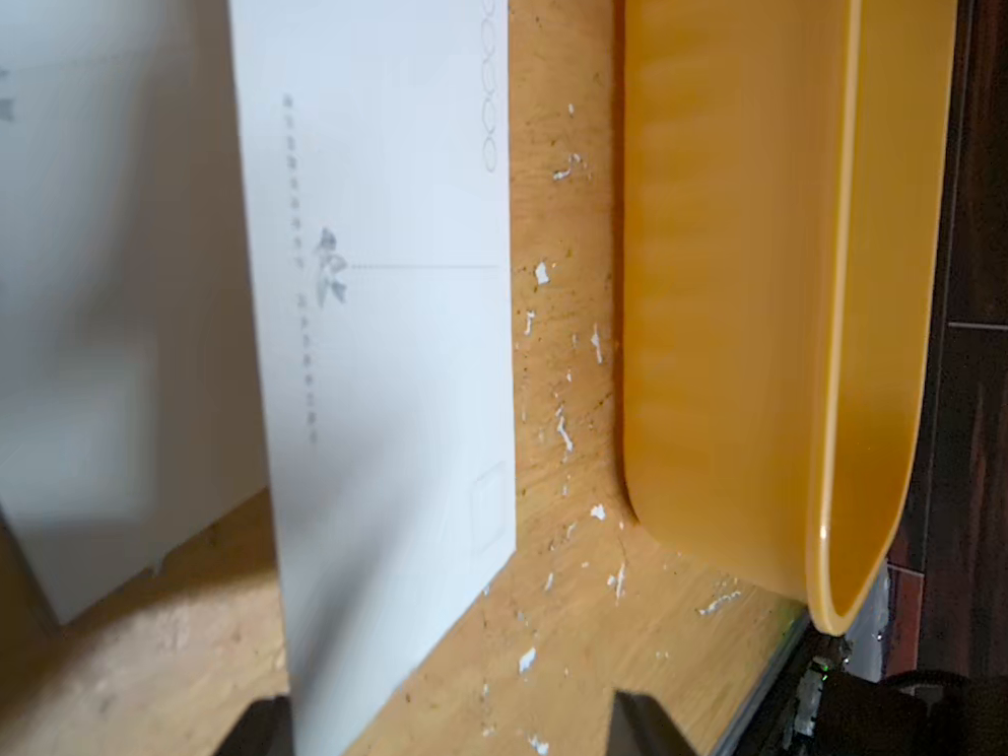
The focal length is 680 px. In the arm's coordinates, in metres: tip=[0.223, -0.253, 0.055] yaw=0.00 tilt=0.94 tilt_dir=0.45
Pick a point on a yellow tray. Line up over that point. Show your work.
Yellow tray: pixel (759, 152)
Going straight down, the gripper lands at: (291, 649)
Offset right in the picture ≈ 0.118 m
Offset up in the picture ≈ 0.087 m
Picture right, in the arm's axes = (cos(yaw), sin(yaw)) = (cos(0.00), sin(0.00)) = (1.000, 0.000)
Picture up, in the arm's axes = (-sin(yaw), cos(yaw)) = (0.000, 1.000)
Move = offset right × picture right + offset up × picture up = 0.118 × (1.000, 0.000) + 0.087 × (0.000, 1.000) = (0.118, 0.087) m
Goal = tip + move = (0.223, -0.253) + (0.118, 0.087) = (0.341, -0.166) m
Distance to move = √(0.118² + 0.087²) = 0.147 m
Lined up before moving (within 0.02 m)? 0.147 ≥ 0.02, so no
